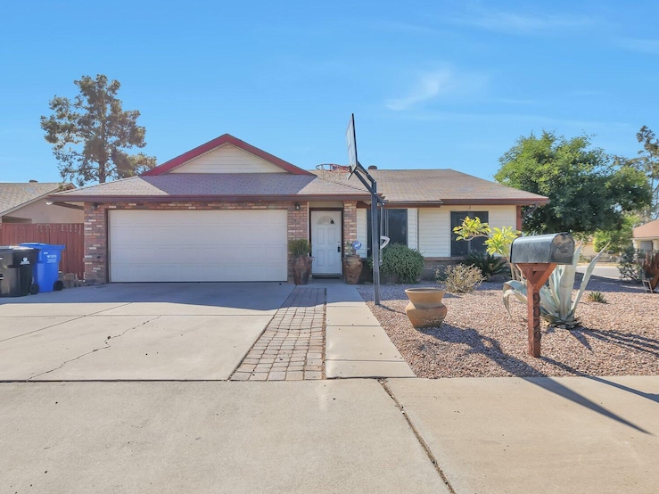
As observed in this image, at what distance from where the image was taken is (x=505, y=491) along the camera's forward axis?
2714mm

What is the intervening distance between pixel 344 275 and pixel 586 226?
995 centimetres

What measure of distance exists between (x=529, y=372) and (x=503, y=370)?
27 cm

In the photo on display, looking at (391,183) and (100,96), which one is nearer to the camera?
(391,183)

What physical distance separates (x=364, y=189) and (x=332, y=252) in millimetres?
2535

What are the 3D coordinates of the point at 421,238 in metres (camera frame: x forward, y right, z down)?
(16.50, 3.31, -0.30)

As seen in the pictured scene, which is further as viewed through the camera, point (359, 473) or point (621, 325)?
point (621, 325)

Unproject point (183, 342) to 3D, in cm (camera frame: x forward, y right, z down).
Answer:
(623, -206, 135)

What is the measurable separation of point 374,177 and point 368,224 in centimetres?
376

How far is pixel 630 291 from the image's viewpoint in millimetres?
12886

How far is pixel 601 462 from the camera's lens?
10.1ft

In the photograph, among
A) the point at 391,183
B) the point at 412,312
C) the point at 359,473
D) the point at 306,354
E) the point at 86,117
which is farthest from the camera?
the point at 86,117

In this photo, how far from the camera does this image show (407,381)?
15.3 feet

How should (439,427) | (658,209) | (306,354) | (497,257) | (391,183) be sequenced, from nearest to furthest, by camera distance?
(439,427) → (306,354) → (497,257) → (391,183) → (658,209)

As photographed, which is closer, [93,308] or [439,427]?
[439,427]

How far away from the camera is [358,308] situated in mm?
9147

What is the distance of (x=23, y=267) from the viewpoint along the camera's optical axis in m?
11.5

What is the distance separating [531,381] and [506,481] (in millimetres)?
2150

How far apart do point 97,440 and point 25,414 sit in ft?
3.22

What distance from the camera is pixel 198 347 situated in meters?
5.99

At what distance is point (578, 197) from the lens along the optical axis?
672 inches

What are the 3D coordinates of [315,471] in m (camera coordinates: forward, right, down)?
(2.93, -0.10, 1.47)

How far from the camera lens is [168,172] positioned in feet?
52.3
